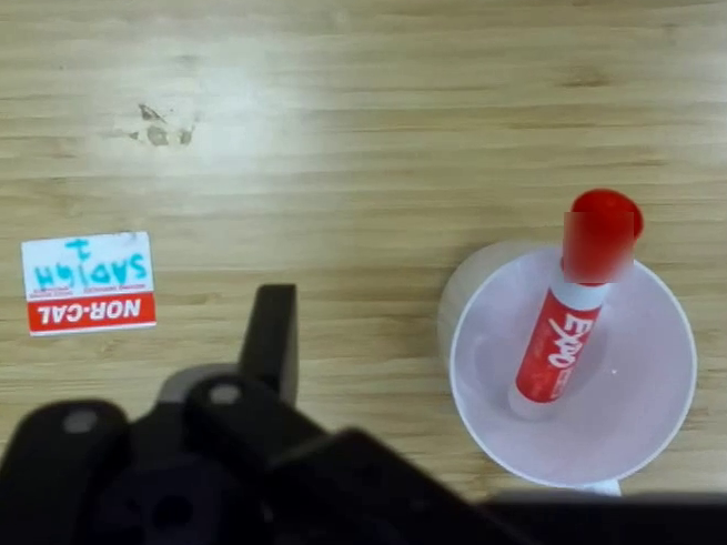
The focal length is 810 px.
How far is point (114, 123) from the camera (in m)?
0.324
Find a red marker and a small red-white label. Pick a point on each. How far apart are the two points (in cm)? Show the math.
Red marker: at (558, 345), depth ≈ 24.6 cm
Small red-white label: at (91, 284), depth ≈ 32.7 cm
Gap across the image ≈ 16.9 cm
Depth gap = 32.7 − 24.6 = 8.1 cm
Straight-line distance = √(gap across the image² + depth gap²) = √(16.9² + 8.1²) = 18.7 cm
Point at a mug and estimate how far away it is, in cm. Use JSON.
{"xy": [644, 391], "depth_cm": 25.8}
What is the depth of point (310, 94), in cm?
32.5
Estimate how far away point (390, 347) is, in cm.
33.1
